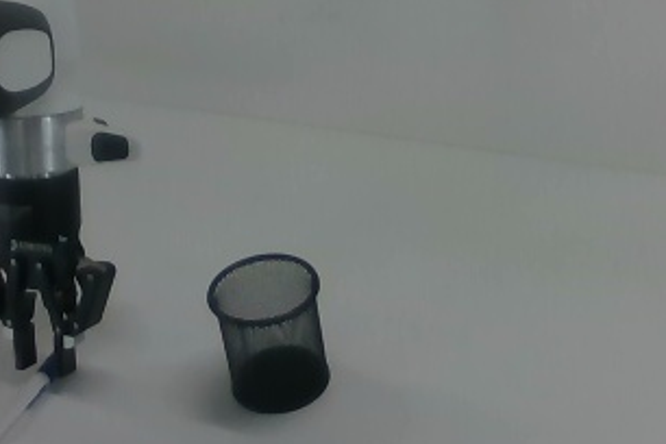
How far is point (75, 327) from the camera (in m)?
1.093
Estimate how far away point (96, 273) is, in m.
1.076
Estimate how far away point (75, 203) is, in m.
1.090
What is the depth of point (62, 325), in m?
1.100
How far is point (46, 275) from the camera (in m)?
1.088
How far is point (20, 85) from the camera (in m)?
0.976
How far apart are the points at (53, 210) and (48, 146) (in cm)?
5.4
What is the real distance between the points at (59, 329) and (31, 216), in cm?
10.4
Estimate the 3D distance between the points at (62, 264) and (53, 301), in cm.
3.2
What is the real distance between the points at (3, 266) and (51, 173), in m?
0.103
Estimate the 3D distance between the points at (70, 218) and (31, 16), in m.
0.178
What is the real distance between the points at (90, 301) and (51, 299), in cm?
3.6
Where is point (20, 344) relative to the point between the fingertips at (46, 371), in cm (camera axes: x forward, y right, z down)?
-0.6, -2.1, -2.3
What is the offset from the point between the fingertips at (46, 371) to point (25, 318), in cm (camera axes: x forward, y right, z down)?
-0.1, -1.8, -4.5
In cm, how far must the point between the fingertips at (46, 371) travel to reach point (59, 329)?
5.4
